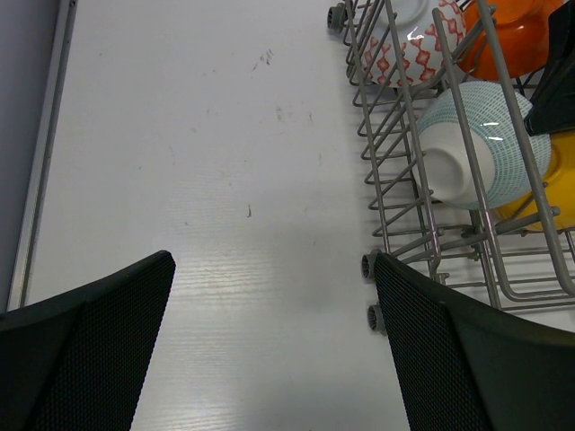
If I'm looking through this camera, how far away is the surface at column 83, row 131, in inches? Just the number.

16.0

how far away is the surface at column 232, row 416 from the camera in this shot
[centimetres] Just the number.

33.2

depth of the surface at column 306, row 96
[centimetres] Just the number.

44.6

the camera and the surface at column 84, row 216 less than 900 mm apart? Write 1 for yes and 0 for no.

1

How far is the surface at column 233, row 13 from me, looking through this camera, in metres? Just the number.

0.476

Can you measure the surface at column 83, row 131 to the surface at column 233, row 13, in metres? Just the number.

0.252

